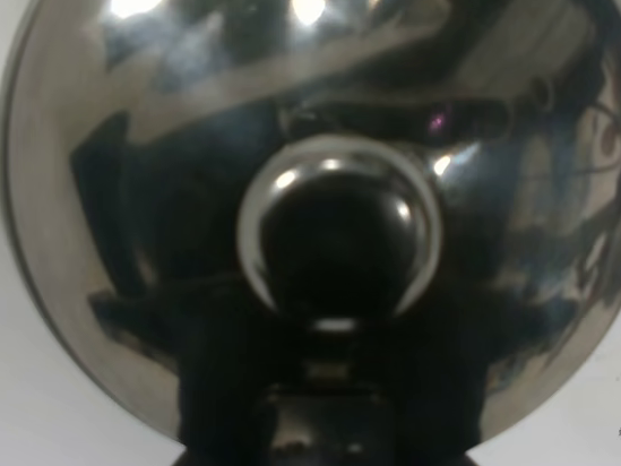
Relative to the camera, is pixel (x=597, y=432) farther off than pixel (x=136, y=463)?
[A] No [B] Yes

A

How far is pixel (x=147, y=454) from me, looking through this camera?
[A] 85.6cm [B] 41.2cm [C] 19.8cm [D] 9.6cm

B

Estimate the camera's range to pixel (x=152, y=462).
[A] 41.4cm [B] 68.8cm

A

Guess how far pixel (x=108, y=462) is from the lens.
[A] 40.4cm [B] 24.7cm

A

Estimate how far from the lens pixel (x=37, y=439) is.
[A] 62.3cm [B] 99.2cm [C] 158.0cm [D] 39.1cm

D

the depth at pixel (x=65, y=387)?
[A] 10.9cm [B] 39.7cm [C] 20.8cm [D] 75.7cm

B

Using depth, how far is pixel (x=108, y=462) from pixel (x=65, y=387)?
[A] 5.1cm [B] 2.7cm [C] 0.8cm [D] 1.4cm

A

